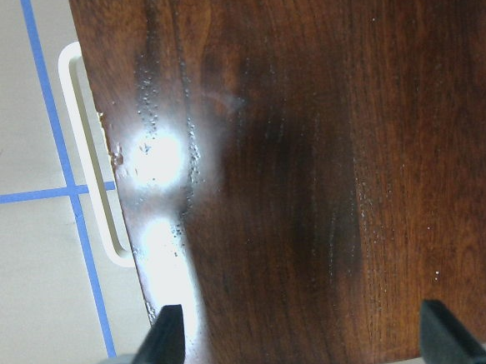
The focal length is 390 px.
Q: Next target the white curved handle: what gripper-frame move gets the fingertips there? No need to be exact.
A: 148 millimetres to the left, then 126 millimetres up, then 116 millimetres forward.
